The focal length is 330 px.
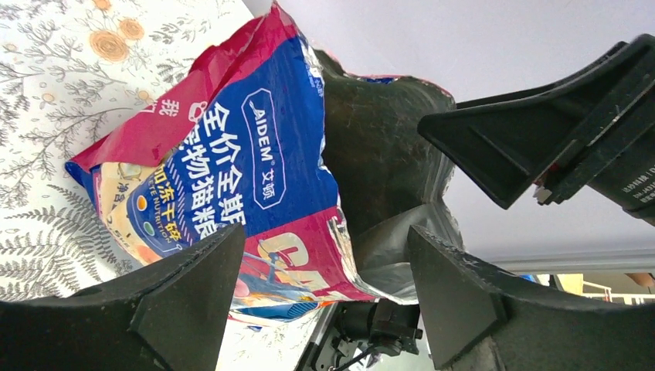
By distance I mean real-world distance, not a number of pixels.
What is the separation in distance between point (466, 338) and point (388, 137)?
0.181m

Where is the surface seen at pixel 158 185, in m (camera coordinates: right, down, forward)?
(-0.119, -0.002, 0.231)

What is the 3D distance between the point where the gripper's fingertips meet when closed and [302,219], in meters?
0.022

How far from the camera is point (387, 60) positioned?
56.5cm

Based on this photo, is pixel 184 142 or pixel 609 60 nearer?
pixel 609 60

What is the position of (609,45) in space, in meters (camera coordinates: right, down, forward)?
(0.364, -0.187, 0.428)

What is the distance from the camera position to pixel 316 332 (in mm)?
521

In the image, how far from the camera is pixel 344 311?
1.806ft

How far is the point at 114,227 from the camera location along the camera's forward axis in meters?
0.270

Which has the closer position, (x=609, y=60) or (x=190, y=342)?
(x=190, y=342)

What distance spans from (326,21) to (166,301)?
0.575m

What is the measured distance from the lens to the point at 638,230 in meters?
0.590

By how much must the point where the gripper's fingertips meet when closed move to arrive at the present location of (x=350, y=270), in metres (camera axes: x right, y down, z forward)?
(0.012, 0.021, 0.013)

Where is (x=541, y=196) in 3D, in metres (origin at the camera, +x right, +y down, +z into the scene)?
(0.132, 0.005, 0.204)

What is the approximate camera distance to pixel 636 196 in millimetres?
185

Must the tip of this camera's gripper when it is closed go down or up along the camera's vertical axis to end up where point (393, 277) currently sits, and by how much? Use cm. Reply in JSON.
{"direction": "down", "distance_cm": 3.1}

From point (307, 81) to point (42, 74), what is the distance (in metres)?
0.338

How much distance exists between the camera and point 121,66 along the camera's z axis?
400 mm

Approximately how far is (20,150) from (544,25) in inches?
24.72

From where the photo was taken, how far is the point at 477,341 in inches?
3.10

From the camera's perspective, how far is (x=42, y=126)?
13.15 inches

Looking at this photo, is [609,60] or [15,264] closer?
[609,60]

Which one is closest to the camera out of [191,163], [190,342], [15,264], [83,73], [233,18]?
[190,342]

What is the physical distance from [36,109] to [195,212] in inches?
10.31

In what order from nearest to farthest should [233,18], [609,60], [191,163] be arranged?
[609,60], [191,163], [233,18]

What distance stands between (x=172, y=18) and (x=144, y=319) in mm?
505

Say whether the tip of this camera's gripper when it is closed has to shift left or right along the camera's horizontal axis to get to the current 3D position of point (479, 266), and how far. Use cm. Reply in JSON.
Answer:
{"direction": "right", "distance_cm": 4.5}
